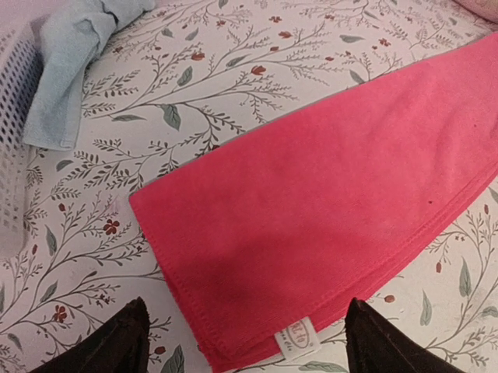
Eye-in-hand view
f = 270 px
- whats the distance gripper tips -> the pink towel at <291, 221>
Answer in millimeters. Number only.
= 93
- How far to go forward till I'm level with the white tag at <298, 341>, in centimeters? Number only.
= 2.7
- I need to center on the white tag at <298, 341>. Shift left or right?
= right
